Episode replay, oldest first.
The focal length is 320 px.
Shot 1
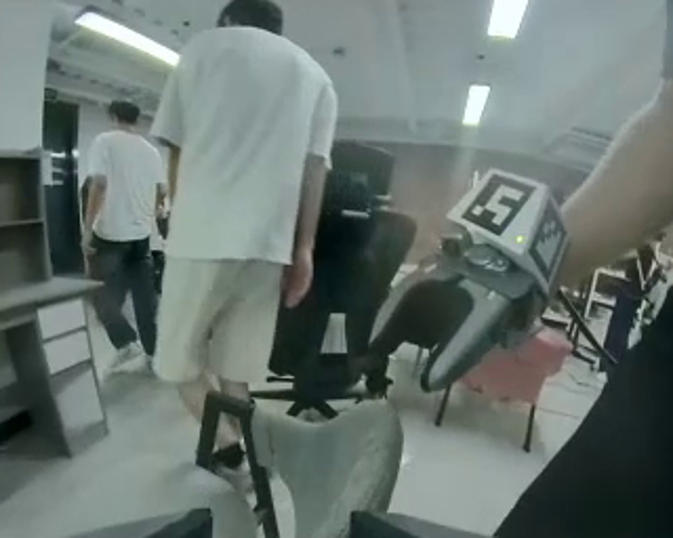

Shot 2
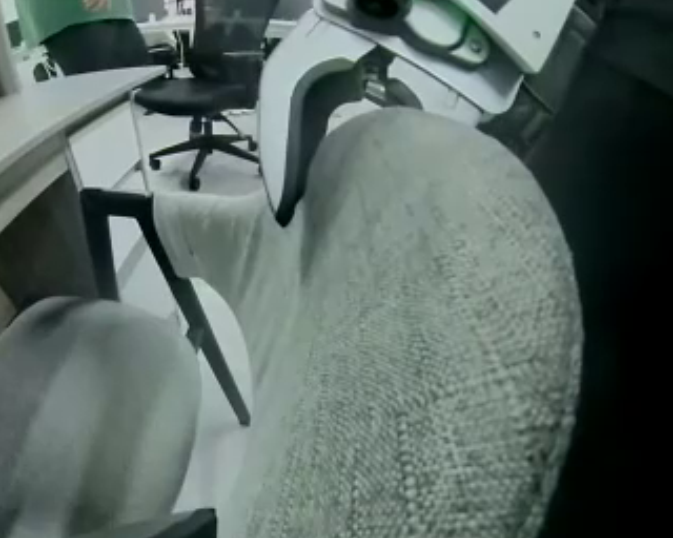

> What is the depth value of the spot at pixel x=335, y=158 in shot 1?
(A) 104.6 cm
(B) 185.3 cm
(A)
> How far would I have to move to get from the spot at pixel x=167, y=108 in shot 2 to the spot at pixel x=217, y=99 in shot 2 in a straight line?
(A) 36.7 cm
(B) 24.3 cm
(B)
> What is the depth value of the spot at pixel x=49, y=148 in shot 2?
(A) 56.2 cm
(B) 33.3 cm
(B)
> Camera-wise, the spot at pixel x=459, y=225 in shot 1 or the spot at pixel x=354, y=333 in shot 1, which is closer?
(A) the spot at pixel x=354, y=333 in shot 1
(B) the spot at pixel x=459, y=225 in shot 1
(B)
